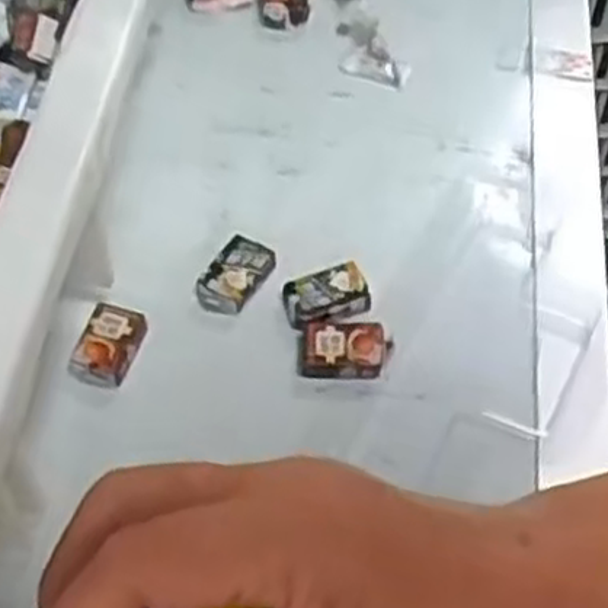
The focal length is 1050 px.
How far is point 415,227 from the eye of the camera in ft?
1.203

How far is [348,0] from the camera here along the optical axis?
43.3 centimetres

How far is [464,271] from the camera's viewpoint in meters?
0.354

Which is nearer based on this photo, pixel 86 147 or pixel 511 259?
pixel 86 147

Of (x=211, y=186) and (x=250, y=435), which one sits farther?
(x=211, y=186)

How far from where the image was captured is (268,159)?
1.276 ft

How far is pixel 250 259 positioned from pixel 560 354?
0.106 m

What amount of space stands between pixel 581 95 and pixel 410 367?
0.144 m

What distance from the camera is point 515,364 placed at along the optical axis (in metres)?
0.333

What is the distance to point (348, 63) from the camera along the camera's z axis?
421 mm

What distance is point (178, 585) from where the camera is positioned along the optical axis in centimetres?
21.7

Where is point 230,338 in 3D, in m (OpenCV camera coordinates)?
(-0.024, 0.011, 0.339)

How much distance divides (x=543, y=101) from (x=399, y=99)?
56 millimetres

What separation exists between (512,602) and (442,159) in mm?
203

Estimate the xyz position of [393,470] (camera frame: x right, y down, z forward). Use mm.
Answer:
(28, 51, 319)

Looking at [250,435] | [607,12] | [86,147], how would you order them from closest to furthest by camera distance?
[86,147] → [250,435] → [607,12]

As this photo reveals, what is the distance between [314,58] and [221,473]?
9.03 inches

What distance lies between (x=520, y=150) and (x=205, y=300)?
134 mm

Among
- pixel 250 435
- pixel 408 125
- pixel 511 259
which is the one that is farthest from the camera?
pixel 408 125

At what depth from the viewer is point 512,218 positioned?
14.68 inches

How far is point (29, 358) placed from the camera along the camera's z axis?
26.0 centimetres

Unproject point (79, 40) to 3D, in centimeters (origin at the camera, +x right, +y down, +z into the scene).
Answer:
(-6.5, -7.6, 31.0)

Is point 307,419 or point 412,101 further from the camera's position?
point 412,101
